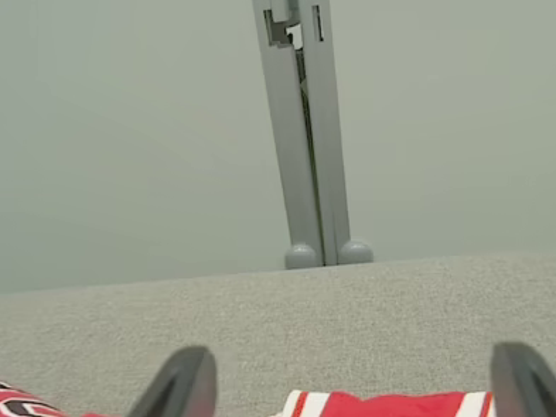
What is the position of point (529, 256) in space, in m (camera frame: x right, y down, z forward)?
(0.167, 0.032, 0.453)

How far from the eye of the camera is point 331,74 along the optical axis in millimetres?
776

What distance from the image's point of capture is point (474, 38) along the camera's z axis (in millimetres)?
745

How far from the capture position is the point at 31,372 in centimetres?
38.5

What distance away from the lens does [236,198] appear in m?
0.84

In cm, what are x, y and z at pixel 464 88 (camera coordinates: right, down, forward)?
(20.1, -12.7, 76.3)

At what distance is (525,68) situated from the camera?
74.8 cm

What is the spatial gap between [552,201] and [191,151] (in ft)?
1.37

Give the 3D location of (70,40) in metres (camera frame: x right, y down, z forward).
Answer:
(-0.222, -0.177, 0.795)

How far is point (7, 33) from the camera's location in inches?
31.51

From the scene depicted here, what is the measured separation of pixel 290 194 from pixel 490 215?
235 mm

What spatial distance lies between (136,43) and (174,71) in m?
0.05

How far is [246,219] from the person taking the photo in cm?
85.1

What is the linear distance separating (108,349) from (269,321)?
9.4 centimetres

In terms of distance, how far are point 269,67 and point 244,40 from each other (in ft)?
0.12

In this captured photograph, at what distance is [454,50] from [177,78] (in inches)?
11.78

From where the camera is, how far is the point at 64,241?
0.88m

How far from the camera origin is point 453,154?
0.79 metres
